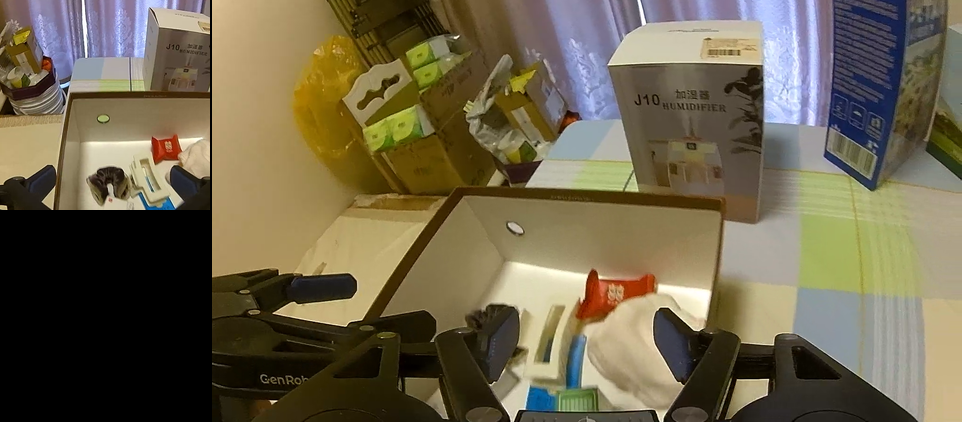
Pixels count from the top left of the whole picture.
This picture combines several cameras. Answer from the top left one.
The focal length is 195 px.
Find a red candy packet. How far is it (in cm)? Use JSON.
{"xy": [166, 149], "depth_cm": 31.1}
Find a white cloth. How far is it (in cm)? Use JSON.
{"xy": [202, 161], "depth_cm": 25.3}
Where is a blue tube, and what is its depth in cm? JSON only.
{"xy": [159, 209], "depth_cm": 25.6}
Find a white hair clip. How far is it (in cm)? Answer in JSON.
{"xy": [148, 180], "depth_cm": 27.0}
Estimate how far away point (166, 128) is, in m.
0.33
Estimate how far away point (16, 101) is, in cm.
87.7
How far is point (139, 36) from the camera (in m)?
1.35
